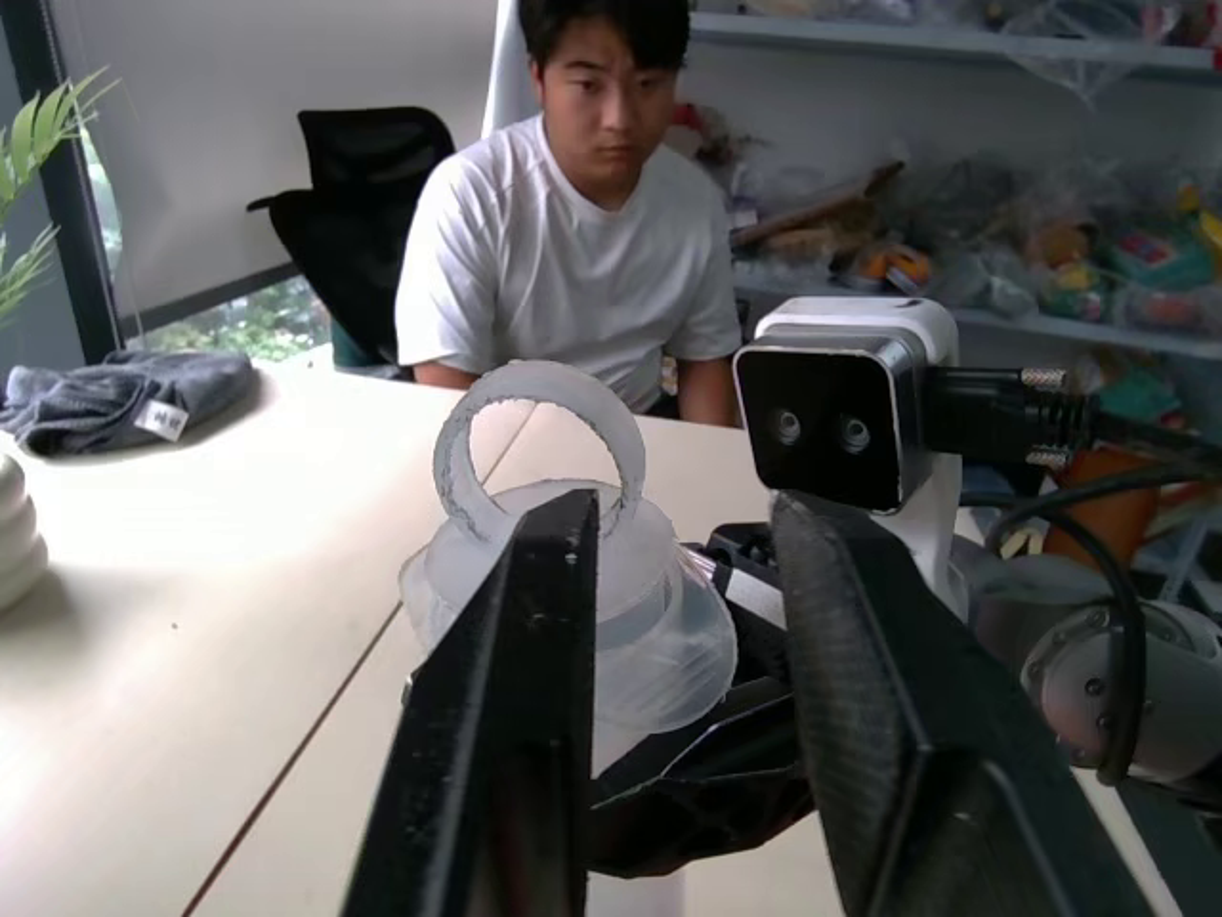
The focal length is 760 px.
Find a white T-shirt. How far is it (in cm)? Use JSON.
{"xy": [575, 249], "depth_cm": 97.2}
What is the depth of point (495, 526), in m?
0.108
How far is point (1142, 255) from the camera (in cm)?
135.4
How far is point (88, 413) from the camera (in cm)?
56.3
